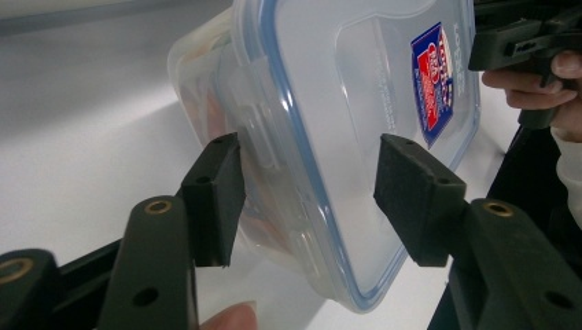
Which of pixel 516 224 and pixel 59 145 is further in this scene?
pixel 59 145

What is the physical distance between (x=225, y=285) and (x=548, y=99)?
0.286 m

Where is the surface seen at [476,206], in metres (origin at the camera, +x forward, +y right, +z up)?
(0.072, 0.045, -0.010)

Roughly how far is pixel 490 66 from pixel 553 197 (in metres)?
0.378

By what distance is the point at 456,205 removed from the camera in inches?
3.02

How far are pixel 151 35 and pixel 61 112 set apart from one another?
0.204 ft

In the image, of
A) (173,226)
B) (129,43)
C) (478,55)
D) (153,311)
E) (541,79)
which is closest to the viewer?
(153,311)

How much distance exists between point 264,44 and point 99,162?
9.6 centimetres

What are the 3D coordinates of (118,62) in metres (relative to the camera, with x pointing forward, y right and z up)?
(0.145, -0.085, 0.050)

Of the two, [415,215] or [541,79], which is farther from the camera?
[541,79]

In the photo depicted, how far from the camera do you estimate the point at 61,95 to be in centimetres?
12.8

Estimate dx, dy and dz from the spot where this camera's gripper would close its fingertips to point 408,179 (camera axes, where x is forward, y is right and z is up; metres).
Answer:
(-0.020, 0.030, -0.009)

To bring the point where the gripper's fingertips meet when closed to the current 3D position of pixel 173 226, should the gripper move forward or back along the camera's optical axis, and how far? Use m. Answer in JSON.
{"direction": "back", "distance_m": 0.042}

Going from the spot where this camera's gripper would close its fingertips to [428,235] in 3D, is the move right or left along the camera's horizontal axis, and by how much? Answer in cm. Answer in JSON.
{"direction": "right", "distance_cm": 3.3}

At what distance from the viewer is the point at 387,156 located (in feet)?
0.331

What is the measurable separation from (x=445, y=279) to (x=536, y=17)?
0.217 meters

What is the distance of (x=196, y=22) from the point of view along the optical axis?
0.582 ft

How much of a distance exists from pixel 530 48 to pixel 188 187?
0.729ft

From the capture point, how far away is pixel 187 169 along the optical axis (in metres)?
0.150

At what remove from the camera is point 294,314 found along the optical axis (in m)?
0.162

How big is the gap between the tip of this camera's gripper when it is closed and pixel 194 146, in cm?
7.4

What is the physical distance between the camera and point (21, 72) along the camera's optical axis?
12.2cm

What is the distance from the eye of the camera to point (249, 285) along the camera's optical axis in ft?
0.498

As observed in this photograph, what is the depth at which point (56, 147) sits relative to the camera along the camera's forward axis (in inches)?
4.80

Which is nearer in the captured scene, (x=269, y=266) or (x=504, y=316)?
(x=504, y=316)

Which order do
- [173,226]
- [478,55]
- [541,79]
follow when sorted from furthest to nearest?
[541,79]
[478,55]
[173,226]

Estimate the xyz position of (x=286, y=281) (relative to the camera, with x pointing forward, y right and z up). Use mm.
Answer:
(165, -3, -64)
